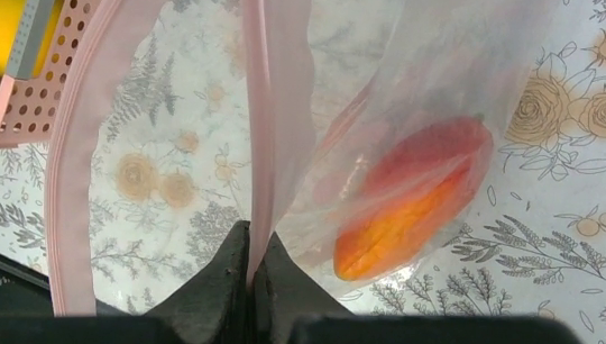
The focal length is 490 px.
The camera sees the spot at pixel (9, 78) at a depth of 31.7 centimetres.
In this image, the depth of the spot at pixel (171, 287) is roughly 38.4 centimetres.
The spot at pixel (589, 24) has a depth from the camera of 30.1 centimetres.
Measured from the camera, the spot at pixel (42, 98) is 35.8 centimetres away.
